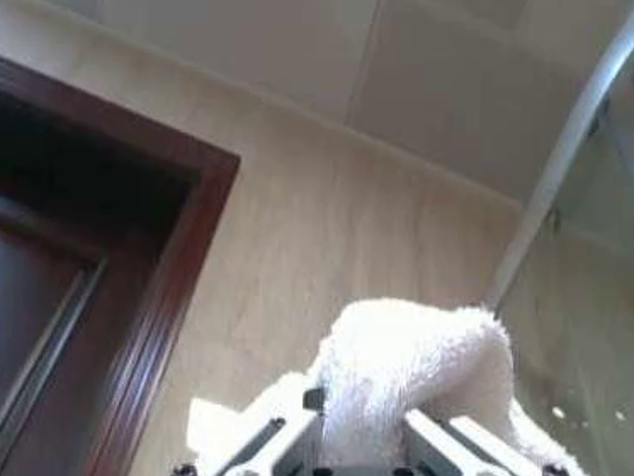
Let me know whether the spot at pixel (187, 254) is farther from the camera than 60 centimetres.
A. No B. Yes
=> B
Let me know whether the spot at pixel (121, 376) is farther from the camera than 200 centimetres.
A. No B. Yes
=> A
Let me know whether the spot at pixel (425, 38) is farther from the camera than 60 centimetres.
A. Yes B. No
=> A
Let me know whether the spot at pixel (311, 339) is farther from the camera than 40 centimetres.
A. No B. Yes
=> B
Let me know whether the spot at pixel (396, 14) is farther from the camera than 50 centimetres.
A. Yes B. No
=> A
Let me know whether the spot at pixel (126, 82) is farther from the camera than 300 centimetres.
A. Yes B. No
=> B
